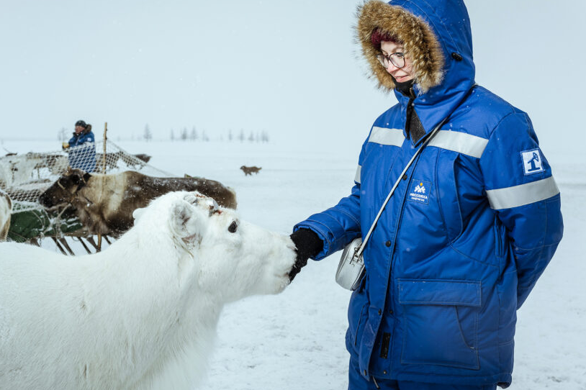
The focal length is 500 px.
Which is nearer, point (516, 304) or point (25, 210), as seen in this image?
point (516, 304)

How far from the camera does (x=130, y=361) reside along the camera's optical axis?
5.46 ft

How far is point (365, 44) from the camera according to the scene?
6.67ft

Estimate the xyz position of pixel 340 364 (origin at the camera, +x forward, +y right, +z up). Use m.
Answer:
(3.93, 0.37, -1.32)

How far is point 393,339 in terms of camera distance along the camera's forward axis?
1783mm

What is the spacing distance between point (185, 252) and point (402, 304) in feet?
2.52

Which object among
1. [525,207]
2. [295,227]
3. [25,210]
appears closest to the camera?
[525,207]

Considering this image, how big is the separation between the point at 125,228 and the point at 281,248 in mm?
5408

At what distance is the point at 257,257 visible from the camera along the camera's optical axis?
6.02ft

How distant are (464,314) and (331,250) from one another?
55cm

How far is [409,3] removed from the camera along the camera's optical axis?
1.77m

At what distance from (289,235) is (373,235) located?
0.32 meters

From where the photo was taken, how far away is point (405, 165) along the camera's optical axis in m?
1.78

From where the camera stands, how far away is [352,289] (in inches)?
78.0

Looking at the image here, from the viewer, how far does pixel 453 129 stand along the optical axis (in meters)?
1.70

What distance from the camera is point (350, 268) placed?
193 centimetres

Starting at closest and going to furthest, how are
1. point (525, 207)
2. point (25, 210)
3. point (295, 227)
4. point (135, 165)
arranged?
1. point (525, 207)
2. point (295, 227)
3. point (25, 210)
4. point (135, 165)

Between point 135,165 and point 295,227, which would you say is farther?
point 135,165

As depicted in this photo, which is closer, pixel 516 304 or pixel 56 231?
pixel 516 304

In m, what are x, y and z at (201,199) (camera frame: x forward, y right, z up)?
(1.81, -0.33, -0.02)

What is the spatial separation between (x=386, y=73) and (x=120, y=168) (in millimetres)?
8917

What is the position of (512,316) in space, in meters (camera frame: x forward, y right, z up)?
(1.72, 0.74, -0.41)

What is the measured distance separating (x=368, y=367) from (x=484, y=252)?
1.86ft
